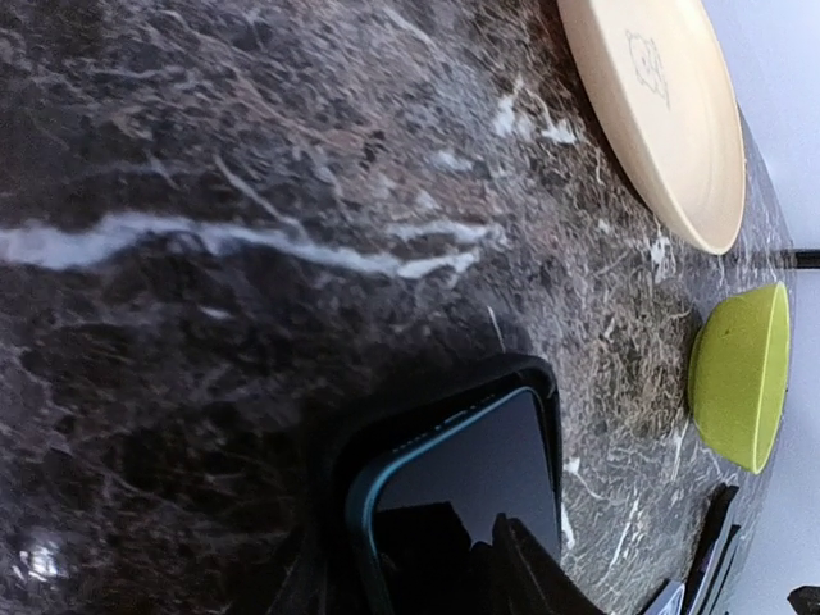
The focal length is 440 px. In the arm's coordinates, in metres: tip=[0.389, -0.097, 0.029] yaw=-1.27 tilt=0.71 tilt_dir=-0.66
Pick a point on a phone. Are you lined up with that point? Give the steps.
Phone: at (456, 460)
Going straight down, the gripper lands at: (409, 542)
Gap right in the image: about 0.011 m
Gap up in the image: about 0.019 m
Image right, in the arm's axes = (cos(yaw), sin(yaw)) = (cos(-1.27), sin(-1.27)) = (0.296, -0.955)
Image up, in the arm's axes = (-sin(yaw), cos(yaw)) = (0.955, 0.296)
Move = gap right * image right + gap up * image up = 0.011 * (0.296, -0.955) + 0.019 * (0.955, 0.296) = (0.021, -0.005) m
Goal = tip + move = (0.389, -0.097) + (0.021, -0.005) = (0.410, -0.102) m
Distance to move = sqrt(0.021^2 + (-0.005)^2) = 0.022 m
Lined up (within 0.02 m)? 0.022 >= 0.02, so no
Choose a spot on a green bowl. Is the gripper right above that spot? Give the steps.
Green bowl: at (738, 368)
Going straight down, the gripper lands at: (409, 542)
Gap right in the image: about 0.184 m
Gap up in the image: about 0.017 m
Image right, in the arm's axes = (cos(yaw), sin(yaw)) = (cos(-1.27), sin(-1.27)) = (0.296, -0.955)
Image up, in the arm's axes = (-sin(yaw), cos(yaw)) = (0.955, 0.296)
Move = gap right * image right + gap up * image up = 0.184 * (0.296, -0.955) + 0.017 * (0.955, 0.296) = (0.071, -0.171) m
Goal = tip + move = (0.389, -0.097) + (0.071, -0.171) = (0.460, -0.268) m
Distance to move = sqrt(0.071^2 + (-0.171)^2) = 0.185 m
Lined up (within 0.02 m)? 0.185 >= 0.02, so no
